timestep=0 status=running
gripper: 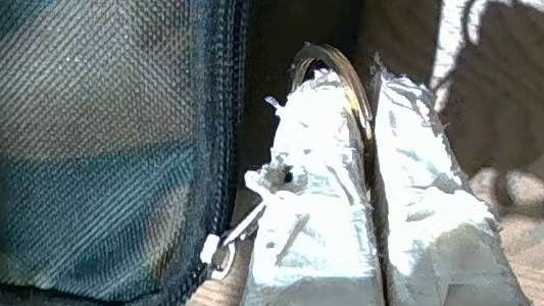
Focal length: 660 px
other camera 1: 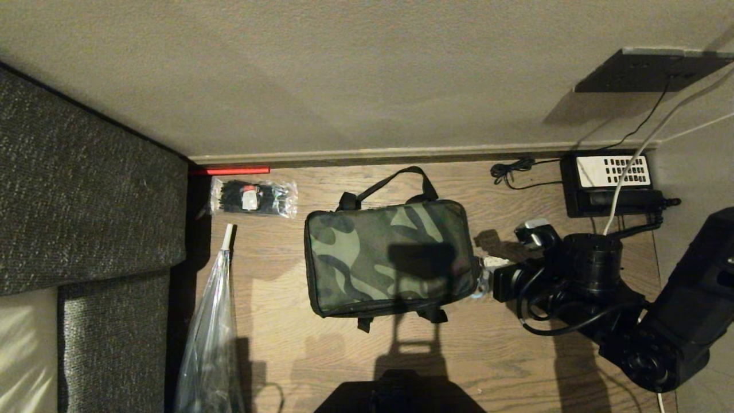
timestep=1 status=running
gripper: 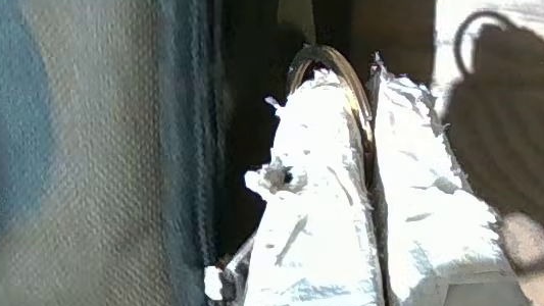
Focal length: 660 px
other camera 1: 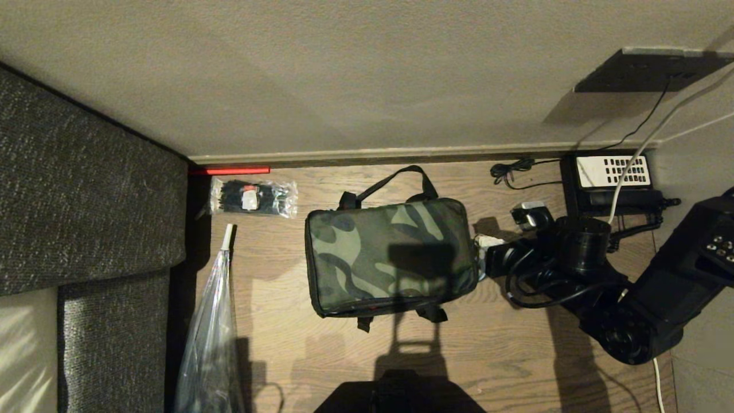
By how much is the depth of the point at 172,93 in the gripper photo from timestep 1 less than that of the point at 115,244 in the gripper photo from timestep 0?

3.5 cm

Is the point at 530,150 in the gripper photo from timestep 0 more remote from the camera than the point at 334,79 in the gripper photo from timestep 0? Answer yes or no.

yes

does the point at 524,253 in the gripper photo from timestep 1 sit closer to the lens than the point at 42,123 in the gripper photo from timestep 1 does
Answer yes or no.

no

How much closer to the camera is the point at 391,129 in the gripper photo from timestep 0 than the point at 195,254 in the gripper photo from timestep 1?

3.1 cm

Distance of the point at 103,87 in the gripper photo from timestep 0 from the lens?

around 13.9 cm

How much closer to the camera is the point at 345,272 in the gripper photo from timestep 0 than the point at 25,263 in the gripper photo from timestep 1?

5.5 cm

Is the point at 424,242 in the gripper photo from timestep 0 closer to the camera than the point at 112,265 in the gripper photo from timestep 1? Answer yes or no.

yes

